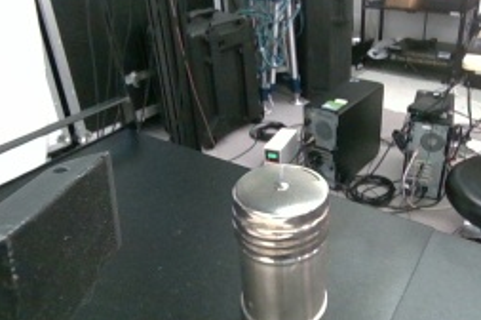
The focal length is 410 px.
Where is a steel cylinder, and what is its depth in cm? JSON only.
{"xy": [282, 191], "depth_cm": 17.2}
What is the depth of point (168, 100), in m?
1.427
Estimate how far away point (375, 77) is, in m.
2.917
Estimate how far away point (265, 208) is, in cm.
16.0
